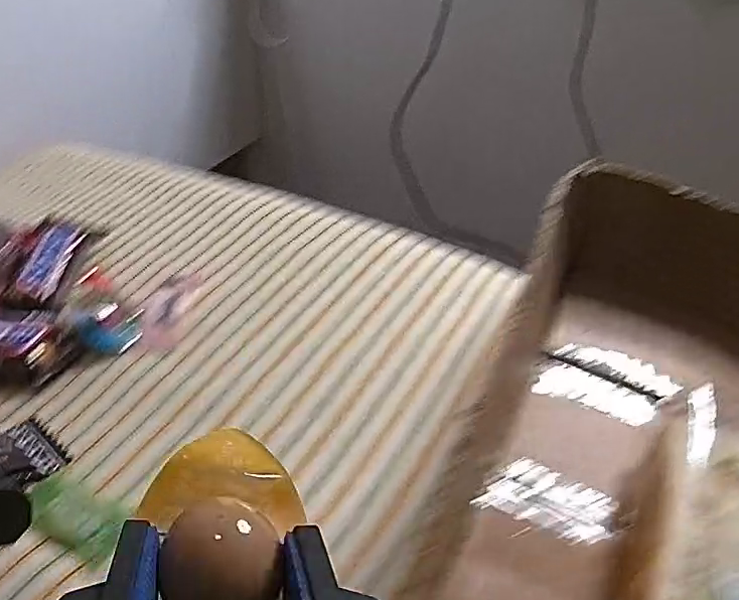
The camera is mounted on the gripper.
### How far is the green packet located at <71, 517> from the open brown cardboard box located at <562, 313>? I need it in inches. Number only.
9.4

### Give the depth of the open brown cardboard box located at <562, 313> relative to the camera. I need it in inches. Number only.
11.7

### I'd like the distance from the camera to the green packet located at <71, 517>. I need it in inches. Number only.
7.7

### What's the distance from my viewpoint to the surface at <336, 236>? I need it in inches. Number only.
13.7

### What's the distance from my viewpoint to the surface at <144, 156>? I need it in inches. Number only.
23.7

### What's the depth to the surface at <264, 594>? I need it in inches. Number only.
4.1

